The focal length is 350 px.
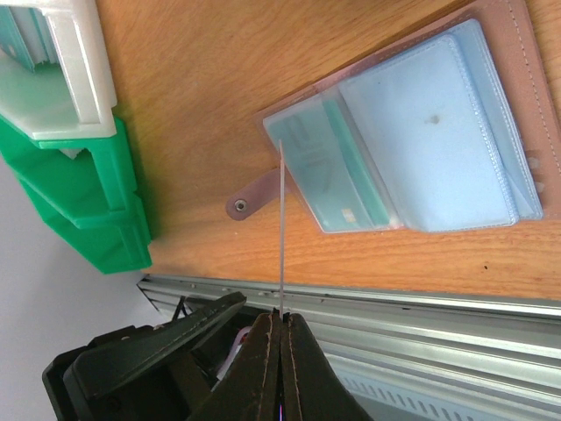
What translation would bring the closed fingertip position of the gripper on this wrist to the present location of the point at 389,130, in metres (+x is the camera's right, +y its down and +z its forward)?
(0.056, -0.073, 0.078)

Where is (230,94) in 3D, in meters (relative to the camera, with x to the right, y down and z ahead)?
(-0.033, -0.079, 0.240)

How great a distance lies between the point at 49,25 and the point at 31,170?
240mm

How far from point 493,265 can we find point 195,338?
6.83 inches

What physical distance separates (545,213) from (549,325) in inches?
3.69

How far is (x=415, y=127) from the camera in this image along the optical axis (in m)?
0.164

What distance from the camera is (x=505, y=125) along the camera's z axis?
145 millimetres

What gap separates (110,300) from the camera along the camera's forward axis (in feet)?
2.266

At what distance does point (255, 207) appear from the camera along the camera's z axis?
0.877ft

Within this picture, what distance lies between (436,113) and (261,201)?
0.477 feet

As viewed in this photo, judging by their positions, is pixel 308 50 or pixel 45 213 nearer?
pixel 308 50

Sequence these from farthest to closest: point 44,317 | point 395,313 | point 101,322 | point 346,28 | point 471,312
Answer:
point 101,322 → point 44,317 → point 395,313 → point 471,312 → point 346,28

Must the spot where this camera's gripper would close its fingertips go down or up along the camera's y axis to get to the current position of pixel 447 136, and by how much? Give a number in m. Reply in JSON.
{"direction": "up", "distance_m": 0.067}

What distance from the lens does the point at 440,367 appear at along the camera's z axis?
284mm

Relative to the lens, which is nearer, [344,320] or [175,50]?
[175,50]

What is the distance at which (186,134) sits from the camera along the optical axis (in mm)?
301

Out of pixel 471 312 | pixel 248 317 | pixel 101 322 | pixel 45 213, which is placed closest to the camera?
pixel 471 312

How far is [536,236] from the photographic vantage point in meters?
0.172

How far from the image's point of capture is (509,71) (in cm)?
13.9

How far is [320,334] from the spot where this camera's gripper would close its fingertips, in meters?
0.298

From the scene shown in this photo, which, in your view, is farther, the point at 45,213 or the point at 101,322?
the point at 101,322

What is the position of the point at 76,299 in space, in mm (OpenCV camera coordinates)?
(-382, 174, 648)

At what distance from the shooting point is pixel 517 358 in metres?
0.227

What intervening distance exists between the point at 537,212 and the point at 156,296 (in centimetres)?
67.5

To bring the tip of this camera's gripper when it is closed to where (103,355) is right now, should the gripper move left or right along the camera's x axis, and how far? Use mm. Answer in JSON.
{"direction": "left", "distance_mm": 81}

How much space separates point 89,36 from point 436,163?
25.7 cm

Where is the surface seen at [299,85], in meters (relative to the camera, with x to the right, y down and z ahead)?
(0.013, -0.073, 0.204)
